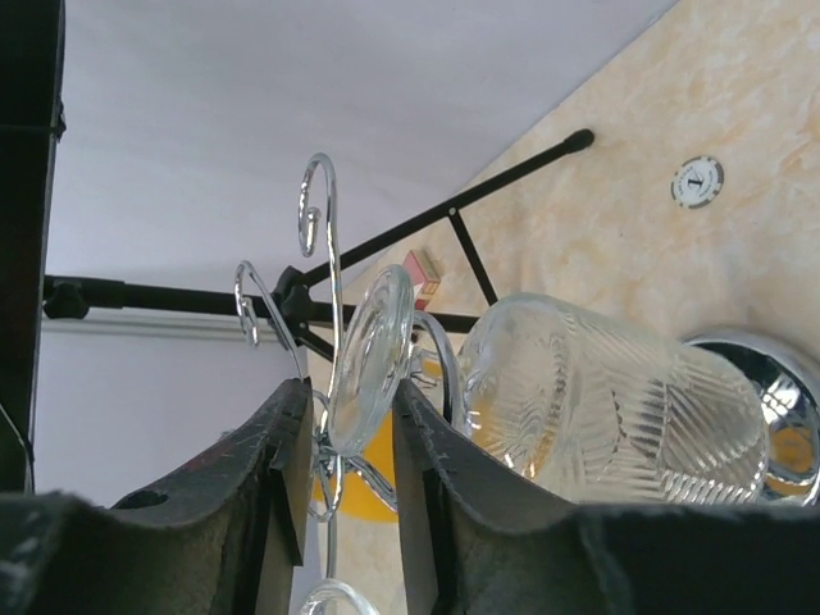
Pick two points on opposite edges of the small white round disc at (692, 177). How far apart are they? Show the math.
True span ≈ 3.7 cm
Edges: (681, 166), (713, 198)
Span in the image = sqrt((713 - 681)^2 + (198 - 166)^2) = 45 px
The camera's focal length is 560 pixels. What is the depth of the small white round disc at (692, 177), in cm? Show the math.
Distance from the camera = focal length * true span / span in the image = 560 * 3.7 / 45 = 46.0 cm
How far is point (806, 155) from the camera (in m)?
0.364
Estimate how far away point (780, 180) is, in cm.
37.7
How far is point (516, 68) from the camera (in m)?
0.519
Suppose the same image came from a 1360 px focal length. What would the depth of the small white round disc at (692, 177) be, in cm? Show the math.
Distance from the camera = focal length * true span / span in the image = 1360 * 3.7 / 45 = 111.8 cm
